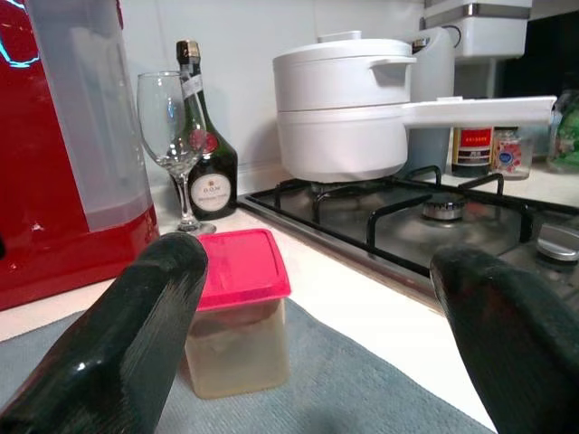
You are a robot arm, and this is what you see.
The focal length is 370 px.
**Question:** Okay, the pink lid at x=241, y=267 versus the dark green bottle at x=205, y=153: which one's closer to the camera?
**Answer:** pink lid

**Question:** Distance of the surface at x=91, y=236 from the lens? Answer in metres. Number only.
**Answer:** 0.355

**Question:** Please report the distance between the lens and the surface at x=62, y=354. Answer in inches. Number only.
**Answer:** 2.2

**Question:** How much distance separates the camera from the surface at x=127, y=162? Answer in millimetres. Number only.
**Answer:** 376

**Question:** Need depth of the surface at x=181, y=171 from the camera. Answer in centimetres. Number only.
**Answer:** 46.4

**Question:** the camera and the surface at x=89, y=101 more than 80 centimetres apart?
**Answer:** No.

